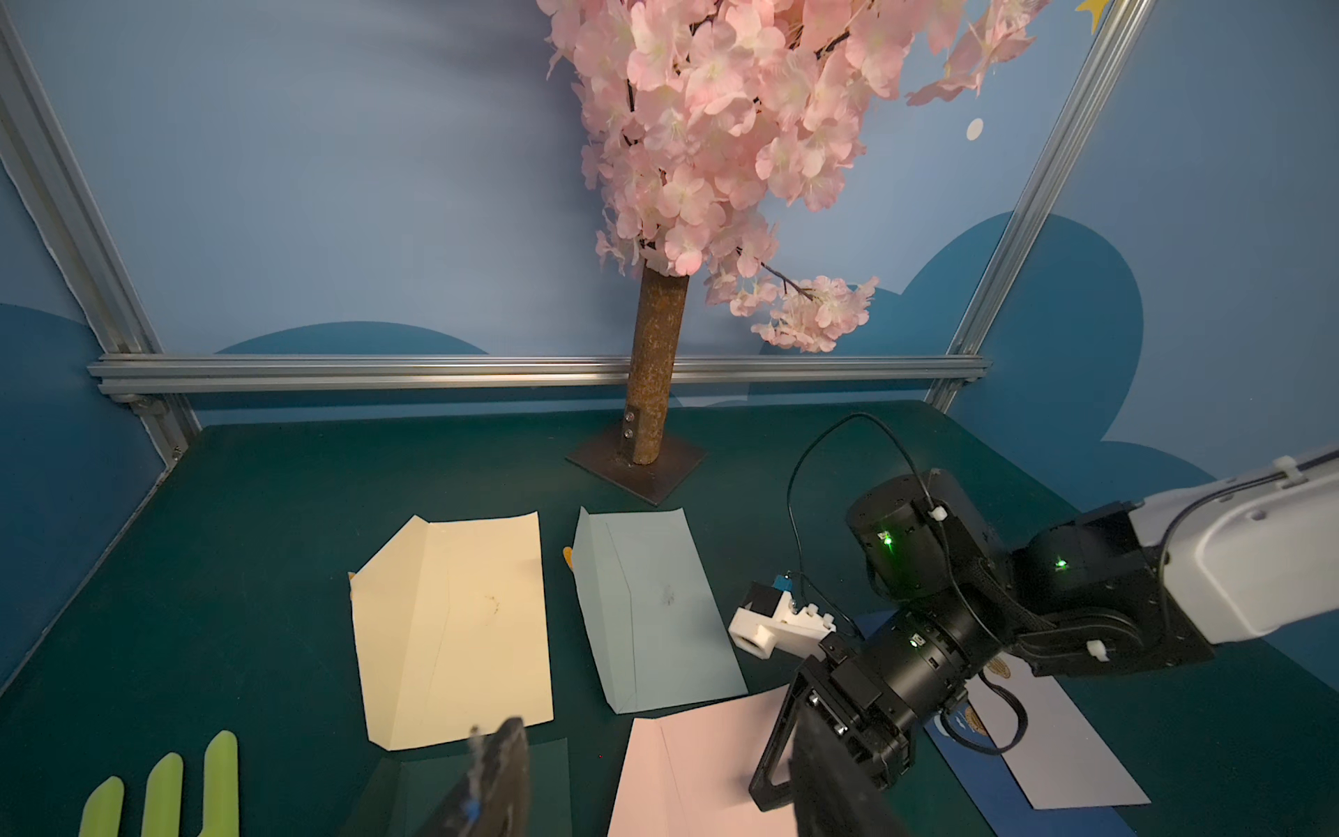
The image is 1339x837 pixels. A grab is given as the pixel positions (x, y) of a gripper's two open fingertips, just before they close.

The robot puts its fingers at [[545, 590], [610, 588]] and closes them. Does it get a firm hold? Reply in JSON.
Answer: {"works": true}

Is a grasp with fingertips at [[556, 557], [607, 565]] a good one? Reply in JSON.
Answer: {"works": true}

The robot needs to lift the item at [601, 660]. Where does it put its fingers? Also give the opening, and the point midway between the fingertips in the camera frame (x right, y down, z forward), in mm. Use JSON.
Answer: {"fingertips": [[553, 586], [603, 581]], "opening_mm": 43, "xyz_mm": [-72, 106, 414]}

